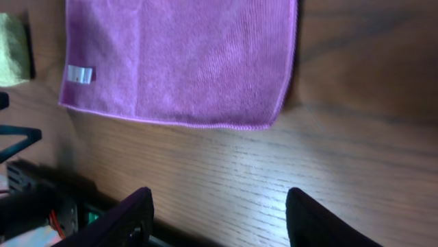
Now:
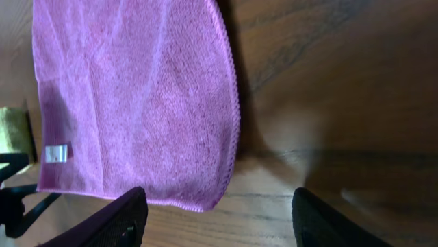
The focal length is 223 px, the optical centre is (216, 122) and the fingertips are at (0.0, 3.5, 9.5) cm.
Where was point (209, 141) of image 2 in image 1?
[257, 88]
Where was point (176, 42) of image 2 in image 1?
[255, 9]
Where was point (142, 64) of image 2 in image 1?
[206, 16]
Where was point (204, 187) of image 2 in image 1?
[253, 118]
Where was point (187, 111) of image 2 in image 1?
[243, 64]
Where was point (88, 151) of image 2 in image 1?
[119, 78]
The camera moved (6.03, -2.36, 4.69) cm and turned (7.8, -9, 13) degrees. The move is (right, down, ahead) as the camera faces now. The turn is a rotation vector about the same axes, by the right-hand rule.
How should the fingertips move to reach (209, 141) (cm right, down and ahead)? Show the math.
Match in image 1: (257, 88)
Lens distortion: small
With the camera's turn undone = (257, 88) rotated by (-7.8, 9, -13) degrees = (288, 105)
Parallax in x = 288 - 209 = 79 px
Pixels from centre = 288 - 216 = 72 px
Depth = (focal length × move right - pixels from centre × move ahead) / parallax = (223 × 6.03 - 72 × 4.69) / 79 = (1344.69 - 337.68) / 79 = 1007.01 / 79 = 12.7 cm
Right of the camera = (x - centre x) × depth / focal length = (209 - 216) × 12.7 / 223 = -0.4 cm
Down from the camera = (y - centre y) × depth / focal length = (141 - 122) × 12.7 / 223 = 1.1 cm
From the fingertips = (right, down, depth) - fingertips = (-0.4, 1.1, 12.7) - (0.0, 3.5, 9.5) = (-0.4, -2.4, 3.2) cm
Is that point where the fingertips would close? no
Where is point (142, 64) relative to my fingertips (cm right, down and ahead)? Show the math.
Match in image 1: (206, 16)
Lens distortion: small
With the camera's turn undone = (206, 16) rotated by (-7.8, 9, -13) degrees = (221, 52)
Parallax in x = 221 - 142 = 79 px
Pixels from centre = 221 - 216 = 5 px
Depth = (focal length × move right - pixels from centre × move ahead) / parallax = (223 × 6.03 - 5 × 4.69) / 79 = (1344.69 - 23.45) / 79 = 1321.24 / 79 = 16.7 cm
Right of the camera ≈ -5.7 cm
Down from the camera ≈ -4.3 cm
From the fingertips = (right, down, depth) - fingertips = (-5.7, -4.3, 16.7) - (0.0, 3.5, 9.5) = (-5.7, -7.8, 7.2) cm
Is that point where the fingertips would close? no
